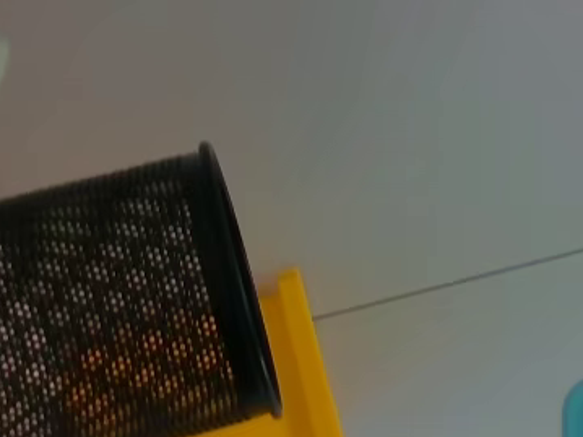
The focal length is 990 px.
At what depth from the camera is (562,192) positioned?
0.482 meters

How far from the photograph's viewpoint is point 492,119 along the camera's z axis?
1.464 ft

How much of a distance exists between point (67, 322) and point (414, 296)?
0.284m

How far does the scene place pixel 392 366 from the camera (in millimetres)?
549

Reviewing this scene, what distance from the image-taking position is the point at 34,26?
0.386 metres

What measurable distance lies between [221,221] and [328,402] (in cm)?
19.1

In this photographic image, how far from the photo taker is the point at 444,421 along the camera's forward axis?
591 mm

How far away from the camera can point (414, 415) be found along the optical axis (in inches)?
22.91

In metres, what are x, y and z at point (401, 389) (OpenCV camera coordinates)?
(0.064, 0.099, 0.563)

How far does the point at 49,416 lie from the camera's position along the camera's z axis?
0.263m

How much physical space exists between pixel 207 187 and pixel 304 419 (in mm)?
190

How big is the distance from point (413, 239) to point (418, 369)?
0.102m

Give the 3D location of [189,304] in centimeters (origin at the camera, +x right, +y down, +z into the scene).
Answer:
(-2.6, 2.2, 25.2)

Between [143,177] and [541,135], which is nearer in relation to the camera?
[143,177]

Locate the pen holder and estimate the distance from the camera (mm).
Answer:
[69,333], 258 mm

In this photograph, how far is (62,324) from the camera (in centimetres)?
25.8

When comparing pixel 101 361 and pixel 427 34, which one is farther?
pixel 427 34

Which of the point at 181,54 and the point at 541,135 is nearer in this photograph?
the point at 181,54
